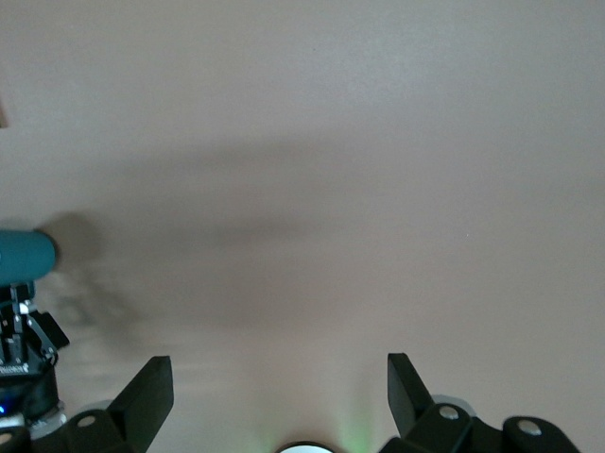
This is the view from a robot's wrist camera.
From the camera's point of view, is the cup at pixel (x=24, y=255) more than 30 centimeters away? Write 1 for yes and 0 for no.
1
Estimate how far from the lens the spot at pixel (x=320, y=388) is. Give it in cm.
Roughly 63.8 centimeters.
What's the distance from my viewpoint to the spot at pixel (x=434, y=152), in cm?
Roughly 50.1 centimeters.
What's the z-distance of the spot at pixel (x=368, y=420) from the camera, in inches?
Roughly 25.9 inches.
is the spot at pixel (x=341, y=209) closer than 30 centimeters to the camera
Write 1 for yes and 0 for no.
0
